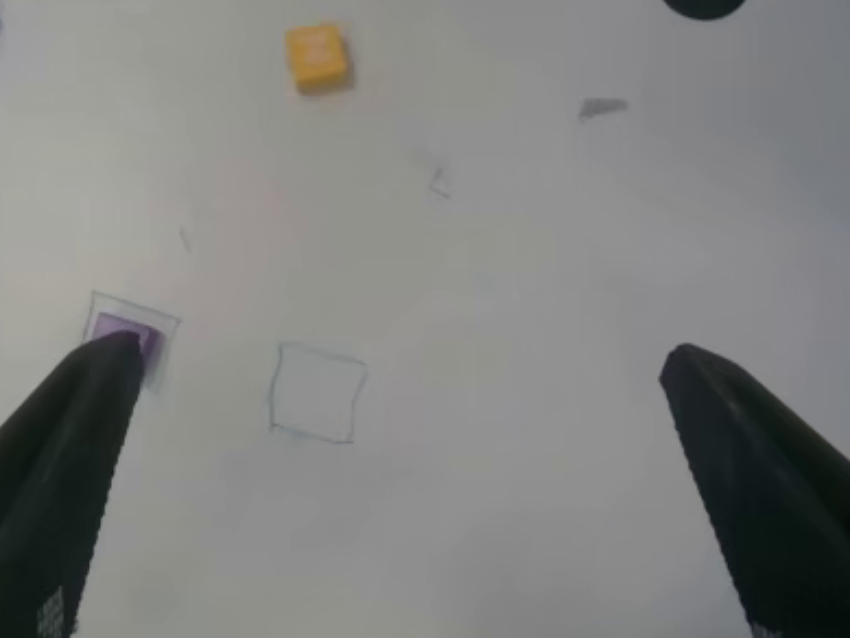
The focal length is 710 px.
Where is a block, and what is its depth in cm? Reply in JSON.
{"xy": [320, 66], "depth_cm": 39.5}
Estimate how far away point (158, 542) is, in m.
0.398
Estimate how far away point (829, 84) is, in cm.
41.1
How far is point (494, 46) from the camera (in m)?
0.411
